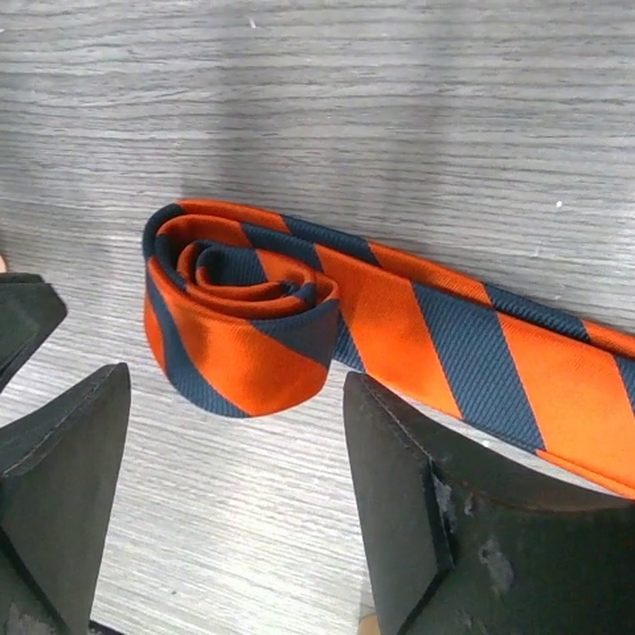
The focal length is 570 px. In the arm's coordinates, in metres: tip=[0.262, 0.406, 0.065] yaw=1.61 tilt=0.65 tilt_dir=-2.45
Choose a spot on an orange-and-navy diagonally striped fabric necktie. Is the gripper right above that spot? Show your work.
Orange-and-navy diagonally striped fabric necktie: pixel (281, 296)
Going straight down, the gripper lands at: (242, 373)
Gap right in the image: about 0.004 m
Gap up in the image: about 0.016 m
Image right, in the arm's axes = (cos(yaw), sin(yaw)) = (cos(1.61), sin(1.61)) = (-0.039, 0.999)
Image up, in the arm's axes = (-sin(yaw), cos(yaw)) = (-0.999, -0.039)
Move = gap right * image right + gap up * image up = 0.004 * (-0.039, 0.999) + 0.016 * (-0.999, -0.039) = (-0.016, 0.003) m
Target = tip + move = (0.262, 0.406) + (-0.016, 0.003) = (0.246, 0.409) m
Length of the move = sqrt((-0.016)^2 + 0.003^2) = 0.016 m
Lined up (within 0.02 m)? 0.016 < 0.02, so yes
